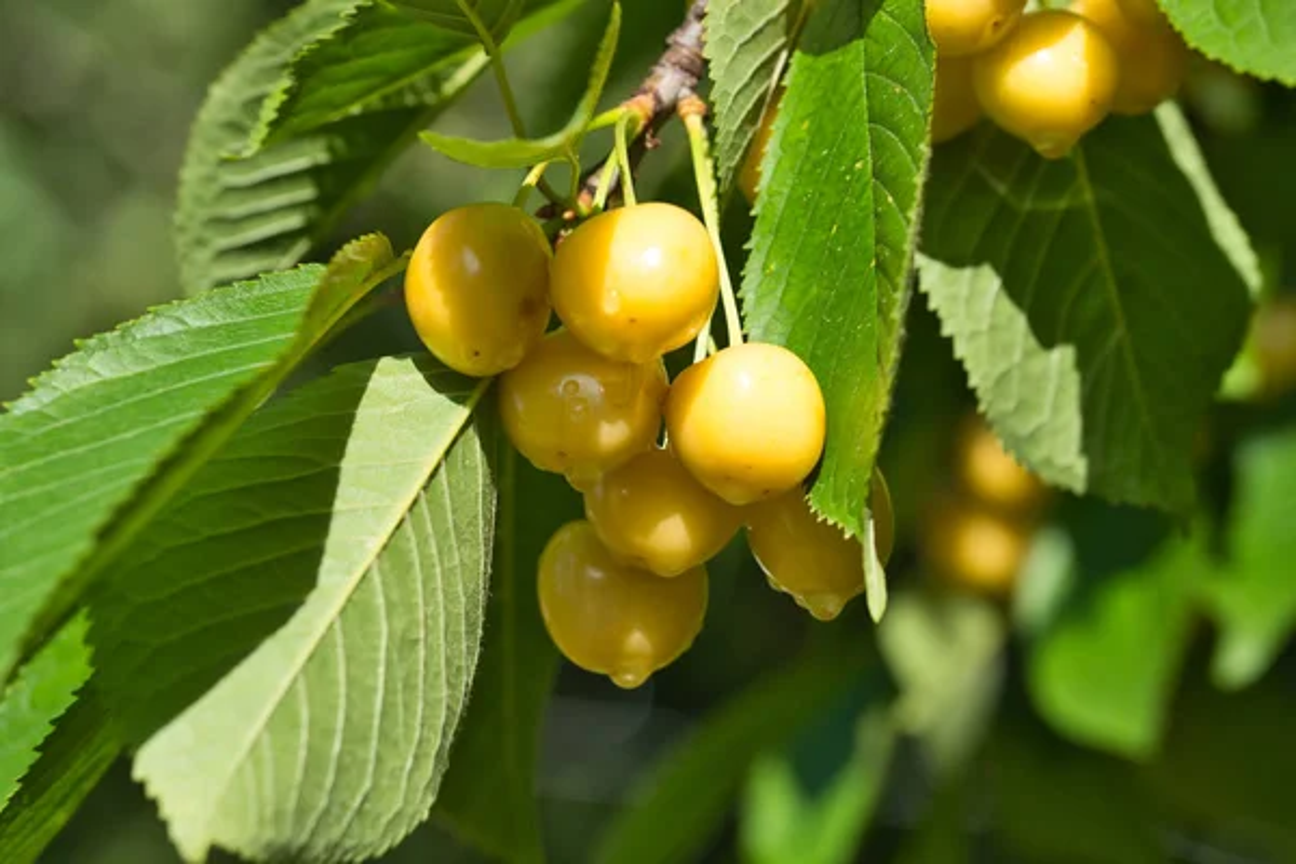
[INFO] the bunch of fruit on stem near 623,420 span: 62 millimeters
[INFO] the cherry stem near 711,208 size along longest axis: 31 millimeters
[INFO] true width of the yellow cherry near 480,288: 20 millimeters
